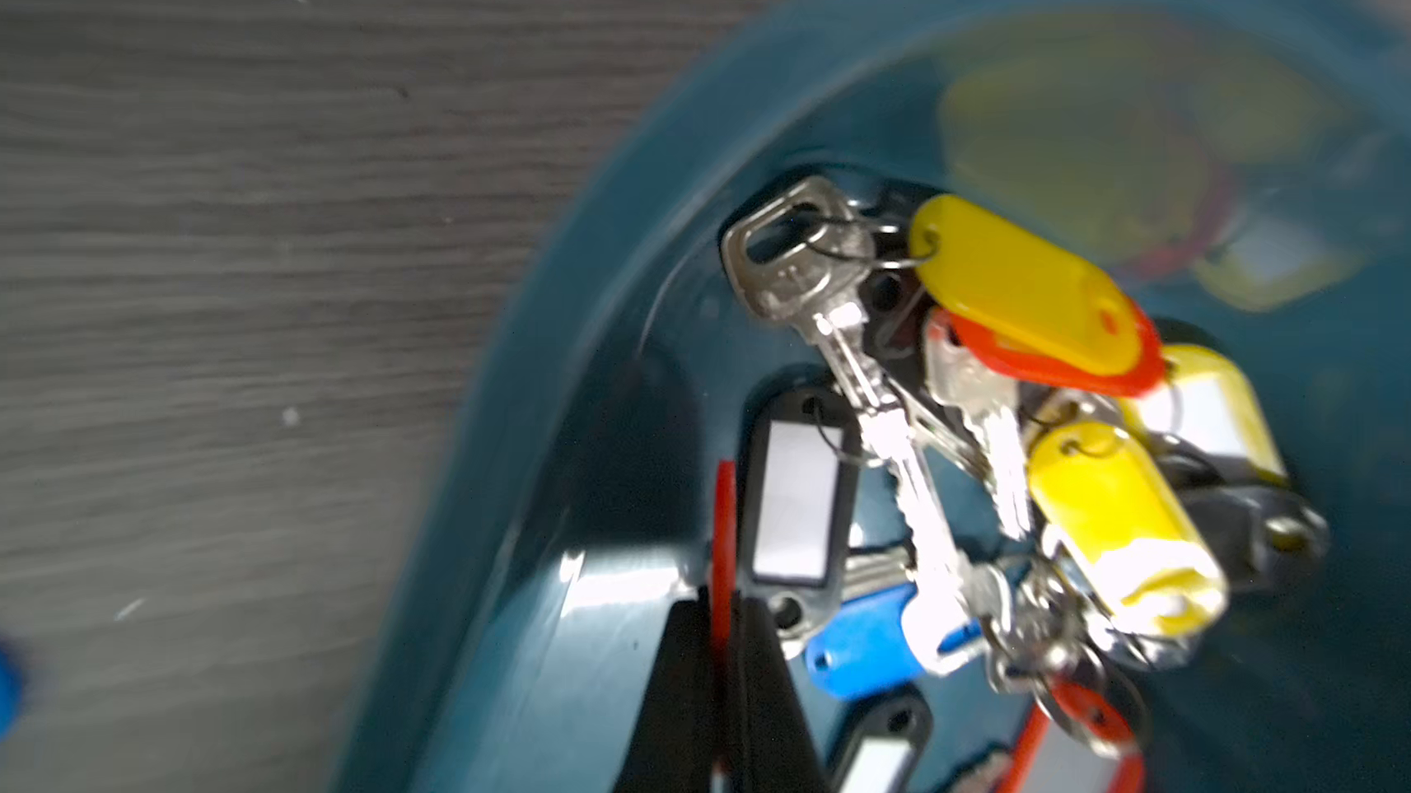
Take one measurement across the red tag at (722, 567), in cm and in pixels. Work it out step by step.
True span ≈ 3.3 cm
Opposite edges: (717, 671), (729, 461)
Span in the image = √((729 - 717)² + (671 - 461)²) = 210 px
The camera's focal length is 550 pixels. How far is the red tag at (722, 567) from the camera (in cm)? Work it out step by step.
Depth = focal length · true span / span in the image = 550 · 3.3 / 210 = 8.6 cm
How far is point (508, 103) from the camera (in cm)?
9.0
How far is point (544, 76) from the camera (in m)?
0.090
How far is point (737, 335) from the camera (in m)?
0.103
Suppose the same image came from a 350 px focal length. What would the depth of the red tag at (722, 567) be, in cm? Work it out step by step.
Depth = focal length · true span / span in the image = 350 · 3.3 / 210 = 5.5 cm
